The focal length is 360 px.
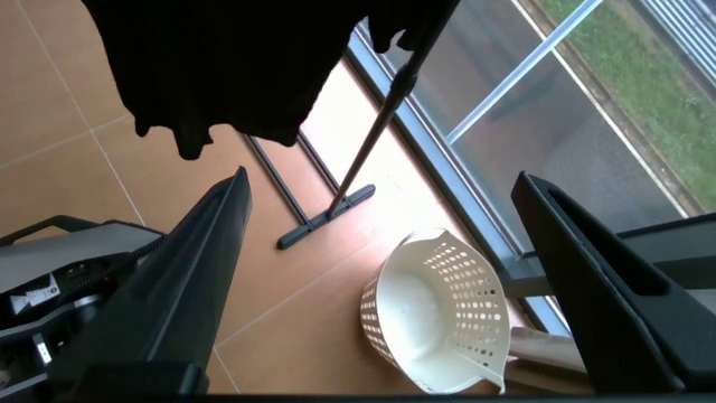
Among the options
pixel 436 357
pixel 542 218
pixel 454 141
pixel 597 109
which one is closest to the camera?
pixel 542 218

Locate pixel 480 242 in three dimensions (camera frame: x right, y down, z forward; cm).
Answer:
(46.3, 15.3, 134.2)

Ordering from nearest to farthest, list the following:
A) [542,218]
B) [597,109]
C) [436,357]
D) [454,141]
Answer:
[542,218] → [597,109] → [436,357] → [454,141]

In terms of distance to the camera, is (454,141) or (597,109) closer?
(597,109)

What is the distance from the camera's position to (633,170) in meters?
0.891

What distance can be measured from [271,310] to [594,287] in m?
1.094

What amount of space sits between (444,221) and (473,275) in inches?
13.10

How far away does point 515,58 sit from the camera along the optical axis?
1.017 metres

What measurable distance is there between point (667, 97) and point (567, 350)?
0.662 m

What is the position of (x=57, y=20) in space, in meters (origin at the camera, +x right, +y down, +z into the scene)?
(-1.037, -0.628, 1.231)

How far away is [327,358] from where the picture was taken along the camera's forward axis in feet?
3.682

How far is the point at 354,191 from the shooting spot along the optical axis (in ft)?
4.317

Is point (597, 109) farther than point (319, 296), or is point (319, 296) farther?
point (319, 296)

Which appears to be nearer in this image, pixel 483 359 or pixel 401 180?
pixel 483 359

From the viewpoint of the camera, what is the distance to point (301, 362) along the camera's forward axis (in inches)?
43.37

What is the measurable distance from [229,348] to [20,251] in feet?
1.861

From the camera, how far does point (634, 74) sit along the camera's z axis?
80.6 cm

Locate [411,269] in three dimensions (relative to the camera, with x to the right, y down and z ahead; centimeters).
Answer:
(18.8, 23.2, 123.6)

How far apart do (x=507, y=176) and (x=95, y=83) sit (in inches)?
56.75

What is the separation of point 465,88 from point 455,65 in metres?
0.085

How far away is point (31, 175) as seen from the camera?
1065mm

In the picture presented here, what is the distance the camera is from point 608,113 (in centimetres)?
88.3

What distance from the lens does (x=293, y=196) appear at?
125.8cm
